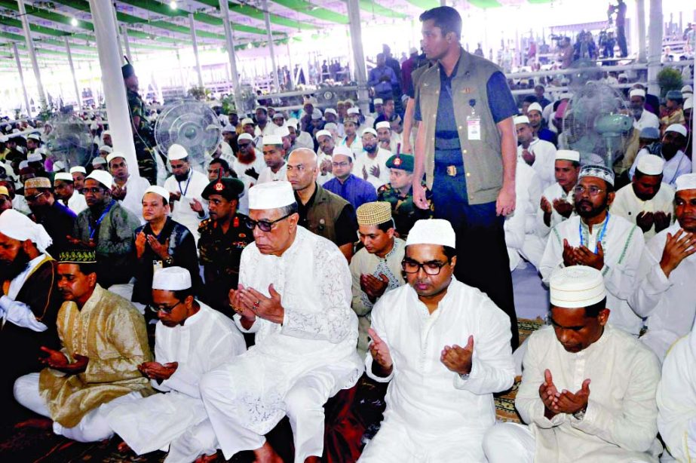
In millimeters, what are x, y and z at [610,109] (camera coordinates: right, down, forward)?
(2340, -1086, 5250)

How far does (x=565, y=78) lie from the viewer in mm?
11062

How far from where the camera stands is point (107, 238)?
461 centimetres

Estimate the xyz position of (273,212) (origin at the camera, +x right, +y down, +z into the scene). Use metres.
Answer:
(-0.36, -0.09, 2.80)

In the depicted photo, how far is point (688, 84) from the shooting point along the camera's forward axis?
8.30 m

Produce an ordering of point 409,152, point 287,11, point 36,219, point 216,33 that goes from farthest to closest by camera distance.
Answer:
point 216,33, point 287,11, point 36,219, point 409,152

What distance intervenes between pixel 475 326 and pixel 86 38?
1087 inches

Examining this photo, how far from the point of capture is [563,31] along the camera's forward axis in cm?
2312

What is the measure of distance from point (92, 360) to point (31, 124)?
16.7m

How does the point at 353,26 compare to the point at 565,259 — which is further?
the point at 353,26

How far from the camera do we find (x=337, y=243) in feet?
13.5

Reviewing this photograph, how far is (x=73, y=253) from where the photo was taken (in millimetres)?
3197

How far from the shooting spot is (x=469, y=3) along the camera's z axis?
69.9 ft

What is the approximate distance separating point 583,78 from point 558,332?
259 inches

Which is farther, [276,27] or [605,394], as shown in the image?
[276,27]

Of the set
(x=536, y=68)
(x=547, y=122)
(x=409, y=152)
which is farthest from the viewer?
(x=536, y=68)

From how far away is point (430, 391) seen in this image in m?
2.36

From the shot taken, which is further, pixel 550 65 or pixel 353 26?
pixel 550 65

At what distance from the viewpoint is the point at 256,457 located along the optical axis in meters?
2.73

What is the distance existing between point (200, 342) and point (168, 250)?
47.7 inches

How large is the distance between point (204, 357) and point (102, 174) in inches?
97.0

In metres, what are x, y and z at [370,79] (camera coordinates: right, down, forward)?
(0.42, -2.80, 10.87)

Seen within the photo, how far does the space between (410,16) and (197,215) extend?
20.8m
